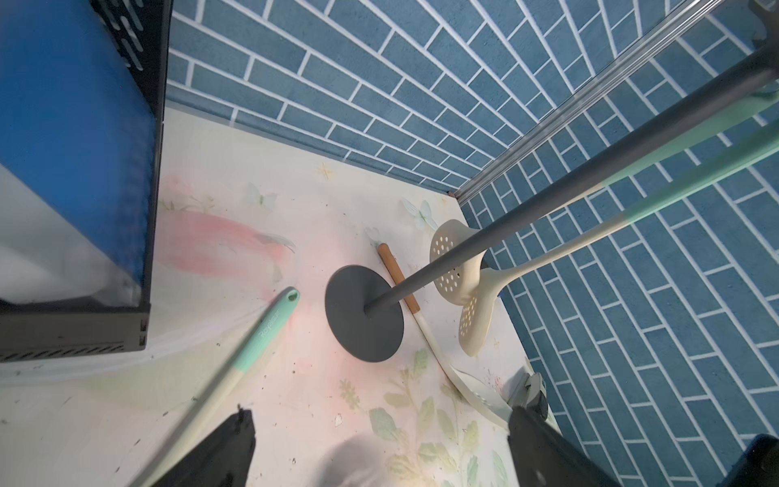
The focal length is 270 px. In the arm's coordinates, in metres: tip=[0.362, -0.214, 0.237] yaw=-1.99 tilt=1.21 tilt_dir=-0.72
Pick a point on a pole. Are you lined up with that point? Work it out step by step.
Pole: at (661, 124)
Going straight down, the gripper lands at: (220, 451)
Offset right in the picture ≈ 0.150 m
Offset up in the picture ≈ 0.169 m
Picture right, in the arm's axes = (cos(yaw), sin(yaw)) = (cos(-1.99), sin(-1.99)) = (-0.407, -0.913)
Picture up, in the arm's axes = (-sin(yaw), cos(yaw)) = (0.913, -0.407)
Move = offset right × picture right + offset up × picture up = 0.150 × (-0.407, -0.913) + 0.169 × (0.913, -0.407) = (0.093, -0.206) m
New position = tip + move = (0.362, -0.214) + (0.093, -0.206) = (0.455, -0.420) m
Distance to move = √(0.093² + (-0.206)²) = 0.226 m
Lined up (within 0.02 m)? 0.226 ≥ 0.02, so no
